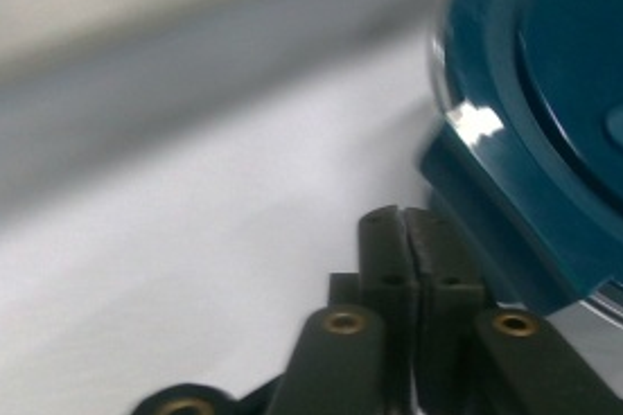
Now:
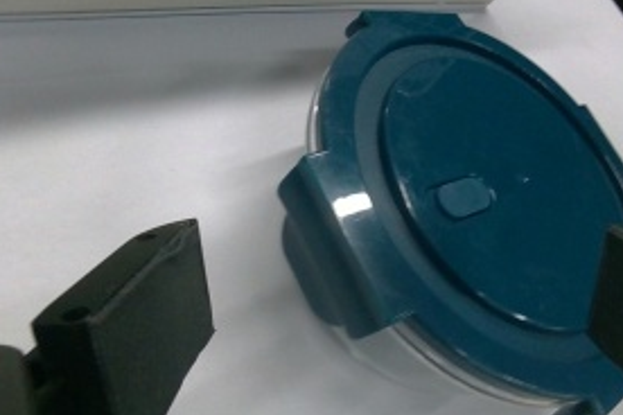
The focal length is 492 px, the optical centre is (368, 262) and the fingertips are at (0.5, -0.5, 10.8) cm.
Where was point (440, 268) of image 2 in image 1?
out of view
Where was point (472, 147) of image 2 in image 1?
out of view
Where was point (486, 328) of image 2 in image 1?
out of view
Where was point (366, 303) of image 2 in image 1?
[550, 274]
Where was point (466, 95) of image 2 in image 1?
out of view
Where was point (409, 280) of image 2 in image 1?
[599, 240]
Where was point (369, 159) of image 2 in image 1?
[515, 102]
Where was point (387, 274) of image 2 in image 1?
[569, 237]
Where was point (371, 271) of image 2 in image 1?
[549, 237]
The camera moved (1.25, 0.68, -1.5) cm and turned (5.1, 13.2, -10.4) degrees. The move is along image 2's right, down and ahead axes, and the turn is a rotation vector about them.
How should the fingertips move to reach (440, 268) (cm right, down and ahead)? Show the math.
In image 1: out of view, so can't triangulate
Depth ≈ 13.7 cm
Right of the camera = (x - centre x) × depth / focal length = (440 - 368) × 13.7 / 492 = 2.0 cm
Down from the camera = (y - centre y) × depth / focal length = (268 - 262) × 13.7 / 492 = 0.2 cm
Offset = (right, down, depth) - fingertips = (2.0, 0.2, 13.7) - (0.5, -0.5, 10.8) = (1.5, 0.7, 2.9) cm
Between the fingers? no
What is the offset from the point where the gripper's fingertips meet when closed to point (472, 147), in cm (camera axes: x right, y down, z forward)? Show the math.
In image 1: out of view, so can't triangulate
Depth ≈ 16.2 cm
Right of the camera = (x - centre x) × depth / focal length = (472 - 368) × 16.2 / 492 = 3.4 cm
Down from the camera = (y - centre y) × depth / focal length = (147 - 262) × 16.2 / 492 = -3.8 cm
Offset = (right, down, depth) - fingertips = (3.4, -3.8, 16.2) - (0.5, -0.5, 10.8) = (2.9, -3.3, 5.4) cm
Between the fingers? no
